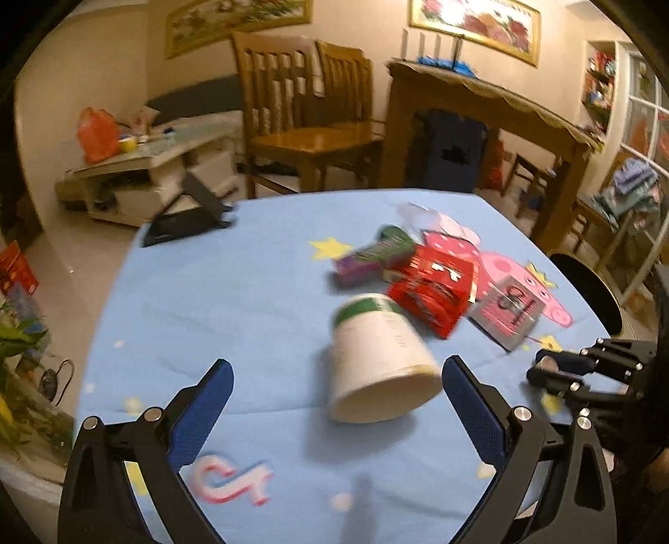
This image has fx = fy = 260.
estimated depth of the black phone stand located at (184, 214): 31.5 cm
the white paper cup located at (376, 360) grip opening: 6.3 cm
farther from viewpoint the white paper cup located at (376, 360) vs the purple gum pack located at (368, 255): the purple gum pack
